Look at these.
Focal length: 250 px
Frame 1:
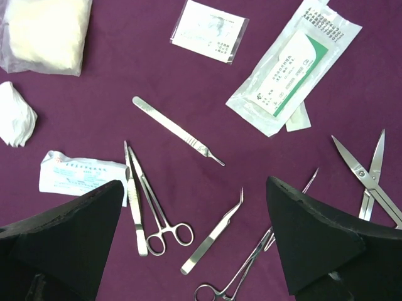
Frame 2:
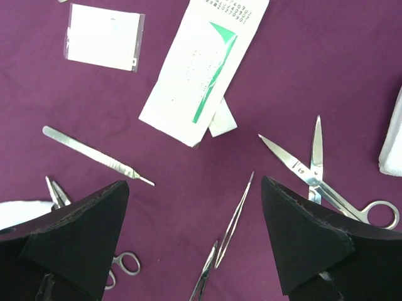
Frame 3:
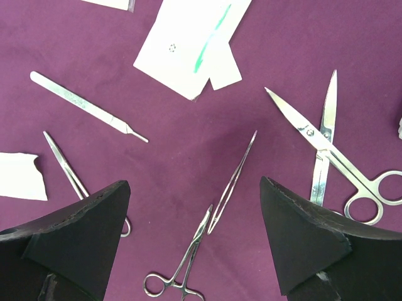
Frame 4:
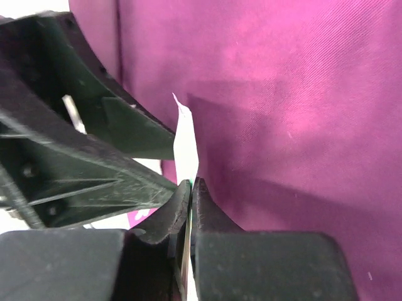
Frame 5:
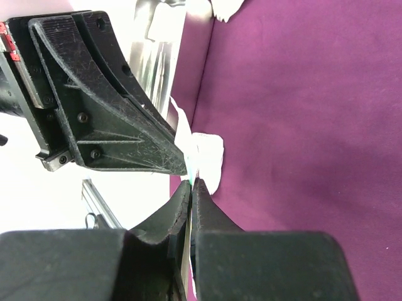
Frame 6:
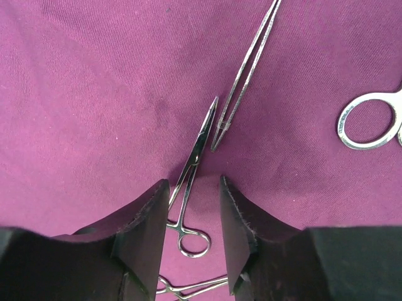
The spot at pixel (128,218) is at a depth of 8.7 cm.
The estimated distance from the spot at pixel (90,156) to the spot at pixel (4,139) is 5.9 cm.
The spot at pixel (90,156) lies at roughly 15.2 cm from the camera.
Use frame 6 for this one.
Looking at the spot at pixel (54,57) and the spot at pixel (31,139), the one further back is the spot at pixel (31,139).
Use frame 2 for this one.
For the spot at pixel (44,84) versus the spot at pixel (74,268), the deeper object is the spot at pixel (44,84).
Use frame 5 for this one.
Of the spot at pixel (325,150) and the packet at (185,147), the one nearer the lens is the packet at (185,147).
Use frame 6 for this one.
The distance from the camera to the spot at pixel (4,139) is 15.8 cm.
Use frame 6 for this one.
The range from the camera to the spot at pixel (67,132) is 14.6 cm.
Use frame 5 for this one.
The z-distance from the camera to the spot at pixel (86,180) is 77.4 cm.
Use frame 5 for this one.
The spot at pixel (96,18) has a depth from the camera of 15.8 cm.
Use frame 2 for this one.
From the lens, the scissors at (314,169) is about 20.6 cm away.
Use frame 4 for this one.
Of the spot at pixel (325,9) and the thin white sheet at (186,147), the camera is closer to the spot at pixel (325,9).
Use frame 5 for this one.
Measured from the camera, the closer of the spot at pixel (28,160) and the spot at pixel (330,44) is the spot at pixel (330,44).
